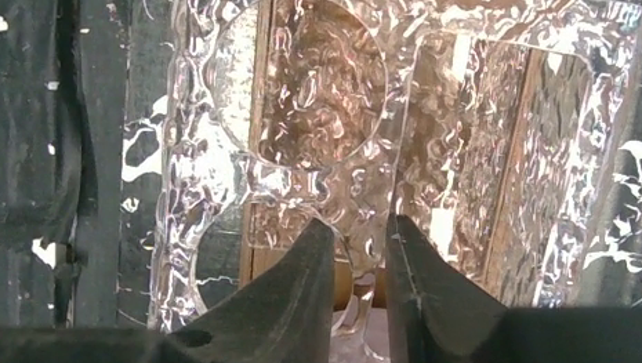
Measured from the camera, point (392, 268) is 4.3 in away.
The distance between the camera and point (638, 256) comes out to 9.4 in.
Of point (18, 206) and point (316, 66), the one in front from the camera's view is point (316, 66).
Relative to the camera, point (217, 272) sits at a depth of 10.2 in.
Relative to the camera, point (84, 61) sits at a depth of 9.6 in.
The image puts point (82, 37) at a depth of 9.6 in.
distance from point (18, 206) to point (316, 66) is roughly 7.1 in
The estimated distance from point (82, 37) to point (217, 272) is 4.3 in.
